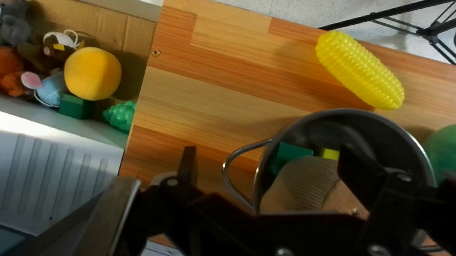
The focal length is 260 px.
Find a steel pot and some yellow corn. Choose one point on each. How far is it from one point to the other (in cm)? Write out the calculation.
Steel pot: at (344, 112), depth: about 20.4 cm
Yellow corn: at (359, 71), depth: about 21.9 cm
Gap in the image plane: about 4.1 cm
Depth gap = 21.9 - 20.4 = 1.5 cm
Total distance = sqrt(gap in the image plane^2 + depth gap^2) = sqrt(4.1^2 + 1.5^2) = 4.4 cm
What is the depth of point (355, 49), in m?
0.217
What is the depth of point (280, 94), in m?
0.266
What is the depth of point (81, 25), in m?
0.357
